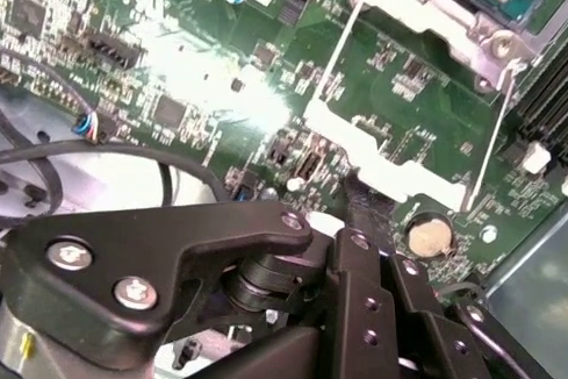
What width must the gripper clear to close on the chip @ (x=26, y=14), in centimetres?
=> About 1.2 centimetres across.
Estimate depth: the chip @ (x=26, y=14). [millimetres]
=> Roughly 166 millimetres.
